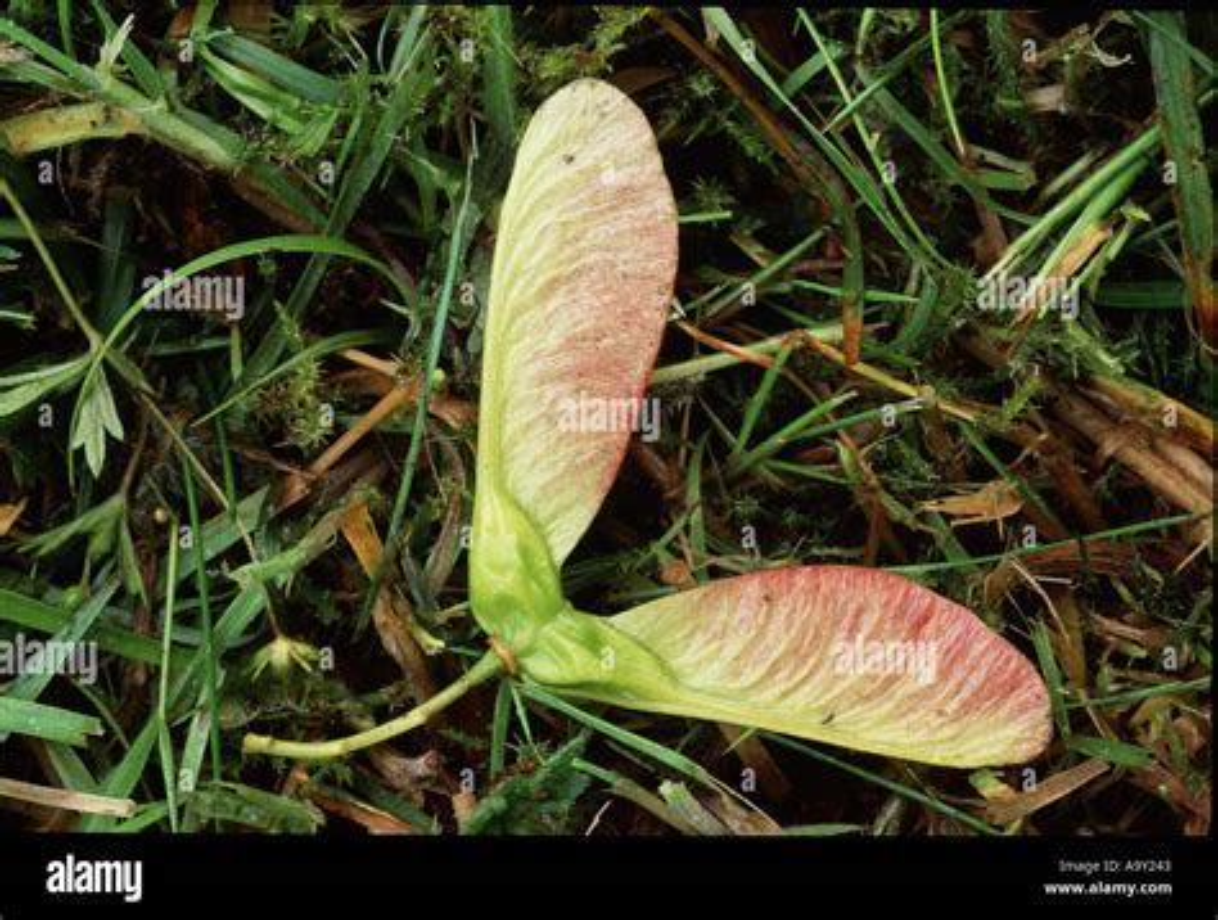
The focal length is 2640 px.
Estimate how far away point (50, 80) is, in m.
0.16
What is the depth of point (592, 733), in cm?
16.0
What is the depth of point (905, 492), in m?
0.16
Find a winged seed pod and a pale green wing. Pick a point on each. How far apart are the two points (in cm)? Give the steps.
Winged seed pod: at (564, 474), depth ~ 15.8 cm
Pale green wing: at (574, 307), depth ~ 15.7 cm
Offset across the image ~ 1.0 cm
Depth offset = 15.8 - 15.7 = 0.1 cm
Straight-line distance = sqrt(offset across the image**2 + depth offset**2) = sqrt(1.0**2 + 0.1**2) = 1.0 cm
